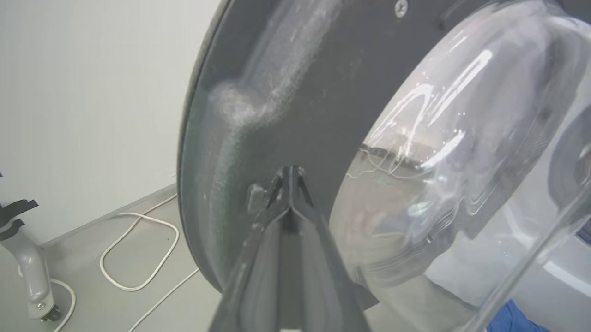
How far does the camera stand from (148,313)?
554 mm

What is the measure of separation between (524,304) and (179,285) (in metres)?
0.816

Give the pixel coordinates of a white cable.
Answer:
(139, 258)

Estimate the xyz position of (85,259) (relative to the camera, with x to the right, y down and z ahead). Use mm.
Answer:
(-646, 310, 677)

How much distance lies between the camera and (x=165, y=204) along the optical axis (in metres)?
0.899

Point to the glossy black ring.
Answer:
(277, 115)

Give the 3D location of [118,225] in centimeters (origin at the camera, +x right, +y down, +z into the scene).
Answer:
(-62.5, 23.5, 79.7)

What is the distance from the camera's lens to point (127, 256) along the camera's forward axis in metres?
0.694

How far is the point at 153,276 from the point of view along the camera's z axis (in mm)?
638

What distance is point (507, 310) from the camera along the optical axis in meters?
0.406

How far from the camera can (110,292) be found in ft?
1.959

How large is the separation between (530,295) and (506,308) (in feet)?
0.236

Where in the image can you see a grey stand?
[32, 272]

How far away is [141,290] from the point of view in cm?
60.3

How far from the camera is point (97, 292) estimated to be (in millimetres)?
595
